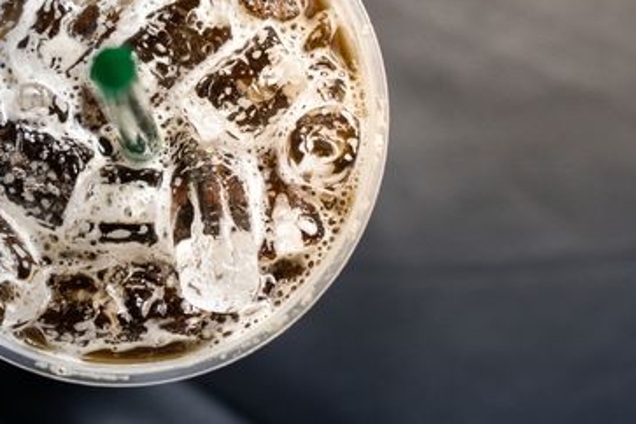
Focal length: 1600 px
- Which has more distance from the camera: pixel (586, 13) or the green straw? Use a full sentence.
- Between the green straw and pixel (586, 13), the more distant from the lens is pixel (586, 13).
- Straight-line distance, pixel (216, 23) to the green straw located at (125, 102) (inches)? Use a full sentence.
- Taking depth into account, pixel (216, 23) and the green straw located at (125, 102) are 1.4 inches apart.
- depth of pixel (216, 23)
In inches, please. Use a full sentence.
- From the viewpoint of this photo, pixel (216, 23) is 12.0 inches away.
- At what distance from the camera does pixel (120, 253) appear (inches)? Use a full sentence.
- As far as I can tell, pixel (120, 253) is 12.0 inches from the camera.
- What's the camera's distance to pixel (314, 156) (inches)? Use a full sentence.
- Pixel (314, 156) has a depth from the camera of 12.0 inches.
